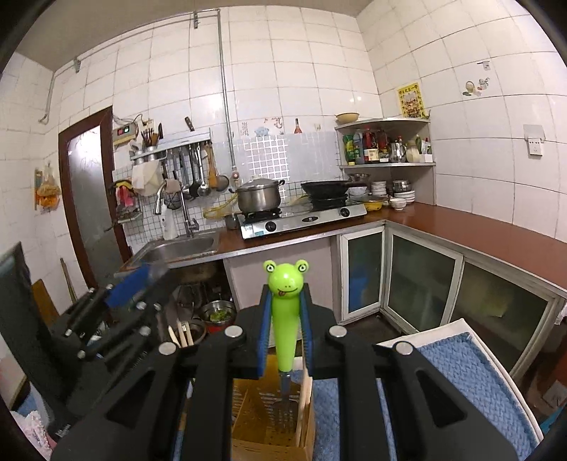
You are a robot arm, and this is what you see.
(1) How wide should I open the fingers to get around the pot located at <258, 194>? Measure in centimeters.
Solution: ~23.2 centimeters
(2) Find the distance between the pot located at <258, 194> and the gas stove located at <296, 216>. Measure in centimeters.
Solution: ~23.3 centimeters
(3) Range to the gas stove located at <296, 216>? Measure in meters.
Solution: ~1.121 meters
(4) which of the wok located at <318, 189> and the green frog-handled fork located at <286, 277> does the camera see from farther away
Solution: the wok
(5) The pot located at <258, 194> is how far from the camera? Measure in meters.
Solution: ~1.146 meters
